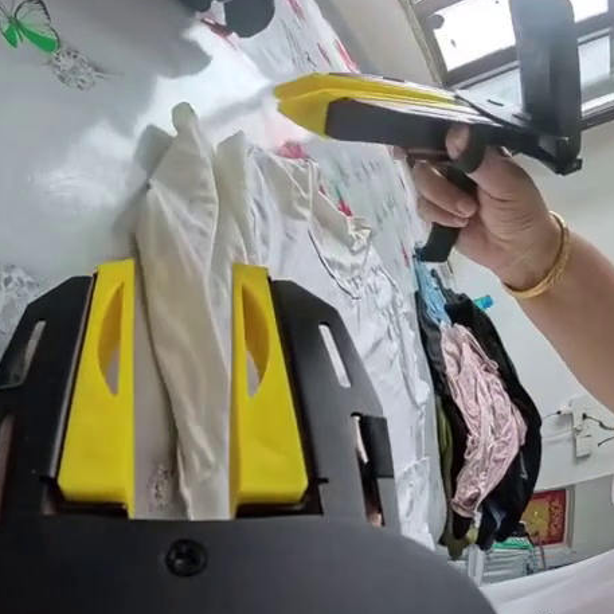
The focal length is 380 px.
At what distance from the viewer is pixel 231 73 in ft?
1.26

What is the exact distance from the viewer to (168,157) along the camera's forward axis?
0.748 ft

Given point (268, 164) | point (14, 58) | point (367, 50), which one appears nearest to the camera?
point (14, 58)

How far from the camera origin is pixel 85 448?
2.41 inches

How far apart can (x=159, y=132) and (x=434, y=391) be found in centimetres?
100.4

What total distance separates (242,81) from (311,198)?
166mm

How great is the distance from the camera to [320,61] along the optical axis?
3.037 ft

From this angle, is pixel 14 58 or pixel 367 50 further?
pixel 367 50

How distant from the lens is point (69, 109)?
163 millimetres

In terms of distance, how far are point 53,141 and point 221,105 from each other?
0.22m

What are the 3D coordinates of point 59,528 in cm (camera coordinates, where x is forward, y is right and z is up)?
(4.4, -3.5, -3.6)

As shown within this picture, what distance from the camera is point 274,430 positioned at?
0.08m

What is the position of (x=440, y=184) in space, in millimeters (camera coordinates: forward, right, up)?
(233, 88, 74)

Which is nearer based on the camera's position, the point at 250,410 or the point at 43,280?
the point at 250,410

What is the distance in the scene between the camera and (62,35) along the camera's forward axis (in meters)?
0.16

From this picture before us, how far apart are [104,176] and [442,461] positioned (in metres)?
1.09

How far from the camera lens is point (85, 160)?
17.1cm

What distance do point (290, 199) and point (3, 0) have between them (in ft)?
1.06

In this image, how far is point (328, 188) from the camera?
22.68 inches

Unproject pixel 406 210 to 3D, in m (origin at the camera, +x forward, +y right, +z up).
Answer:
(1.454, 0.398, 0.362)

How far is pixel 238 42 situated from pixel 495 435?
1240mm

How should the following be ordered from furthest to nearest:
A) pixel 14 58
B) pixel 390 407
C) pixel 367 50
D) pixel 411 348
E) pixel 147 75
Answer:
pixel 367 50
pixel 411 348
pixel 390 407
pixel 147 75
pixel 14 58

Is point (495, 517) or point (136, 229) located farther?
point (495, 517)
